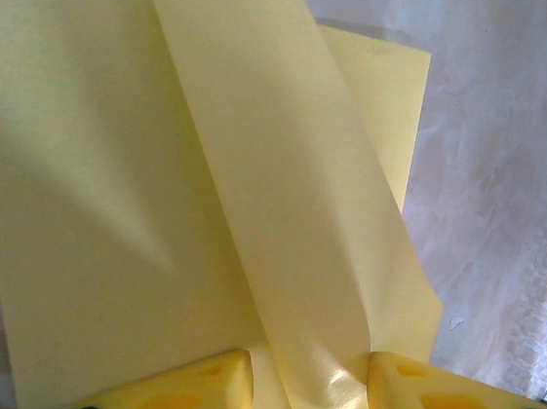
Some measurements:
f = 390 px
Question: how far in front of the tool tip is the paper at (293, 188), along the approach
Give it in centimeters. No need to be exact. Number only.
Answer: 1

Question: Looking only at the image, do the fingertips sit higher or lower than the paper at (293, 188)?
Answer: lower

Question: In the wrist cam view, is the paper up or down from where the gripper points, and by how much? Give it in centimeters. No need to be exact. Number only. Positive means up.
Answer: +4

